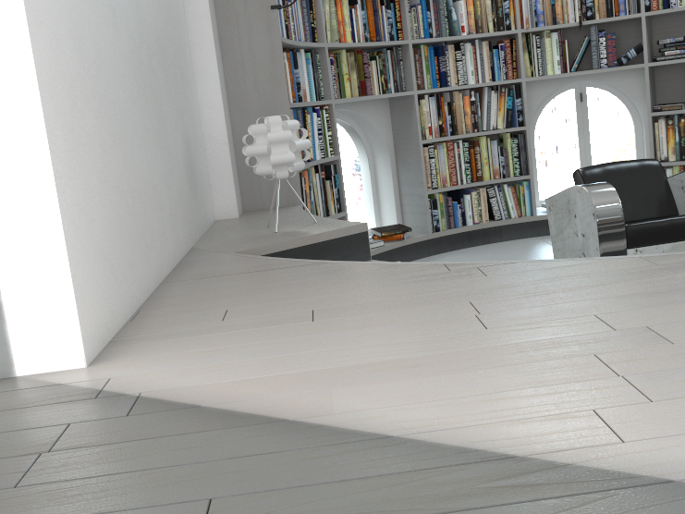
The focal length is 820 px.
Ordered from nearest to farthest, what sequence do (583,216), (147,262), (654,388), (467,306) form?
1. (654,388)
2. (467,306)
3. (147,262)
4. (583,216)

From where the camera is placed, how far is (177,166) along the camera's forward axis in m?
3.49

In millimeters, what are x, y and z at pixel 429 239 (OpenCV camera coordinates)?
(677, -134, 6369)

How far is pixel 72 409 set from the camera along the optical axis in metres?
1.63

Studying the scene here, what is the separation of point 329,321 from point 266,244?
141 centimetres

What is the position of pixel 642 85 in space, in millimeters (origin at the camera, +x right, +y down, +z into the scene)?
(2431, -1392, 6573)

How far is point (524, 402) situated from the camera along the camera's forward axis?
1.38 metres

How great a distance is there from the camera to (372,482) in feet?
3.81

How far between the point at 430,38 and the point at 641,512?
557 centimetres

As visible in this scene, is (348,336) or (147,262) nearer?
(348,336)

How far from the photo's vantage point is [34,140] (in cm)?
182

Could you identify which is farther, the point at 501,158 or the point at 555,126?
the point at 555,126

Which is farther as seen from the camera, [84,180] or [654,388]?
[84,180]

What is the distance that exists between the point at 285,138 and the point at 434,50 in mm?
3101

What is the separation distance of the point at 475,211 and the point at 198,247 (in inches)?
135

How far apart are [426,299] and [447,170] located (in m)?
4.39

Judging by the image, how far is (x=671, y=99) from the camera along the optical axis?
6.46 metres

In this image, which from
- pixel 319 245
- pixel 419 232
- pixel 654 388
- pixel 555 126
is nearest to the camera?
pixel 654 388

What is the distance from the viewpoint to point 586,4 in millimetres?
6297

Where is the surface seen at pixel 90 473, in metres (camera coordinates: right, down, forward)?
(-0.40, 0.34, 1.31)

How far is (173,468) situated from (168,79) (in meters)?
2.53

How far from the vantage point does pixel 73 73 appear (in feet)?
6.86

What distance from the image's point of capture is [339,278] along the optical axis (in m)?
2.56
